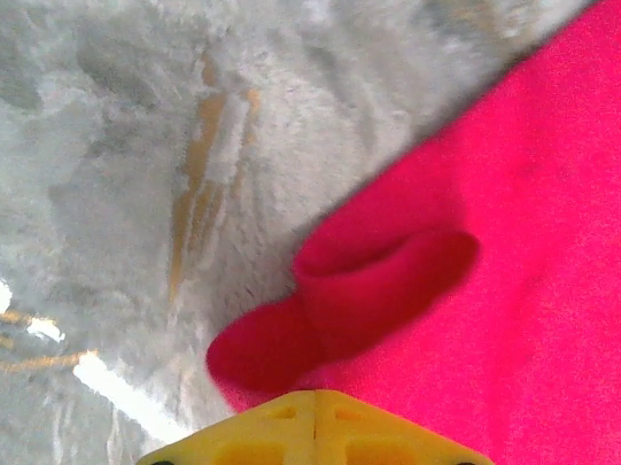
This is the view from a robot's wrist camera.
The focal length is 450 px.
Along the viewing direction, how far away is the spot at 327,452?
0.065 m.
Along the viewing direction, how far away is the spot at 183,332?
0.111 m.
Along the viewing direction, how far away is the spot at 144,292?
0.105 m.
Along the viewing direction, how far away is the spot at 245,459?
0.070 m.
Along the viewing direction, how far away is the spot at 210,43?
0.093 m.
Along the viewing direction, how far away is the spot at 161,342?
0.110 m.
